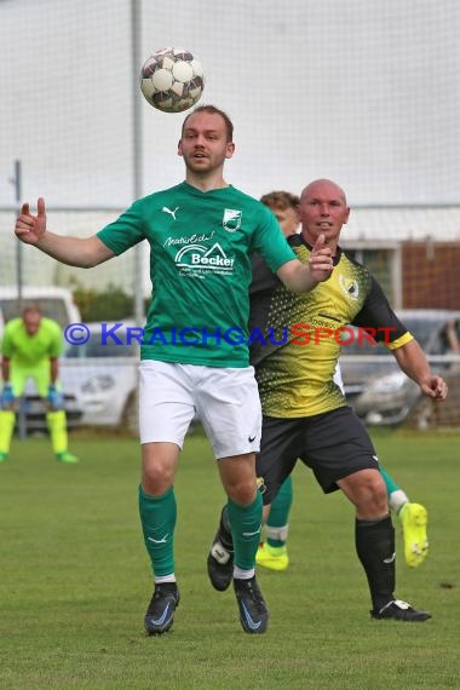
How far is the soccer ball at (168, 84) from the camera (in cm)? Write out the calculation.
Edge pixels: (172, 47), (172, 113)
Real size ≈ 29.7 cm
Apparent size = 113 - 47 = 66 px
Focal length ≈ 3240 px
Depth = focal length * real size / apparent size = 3240 * 29.7 / 66 = 1458.0 cm
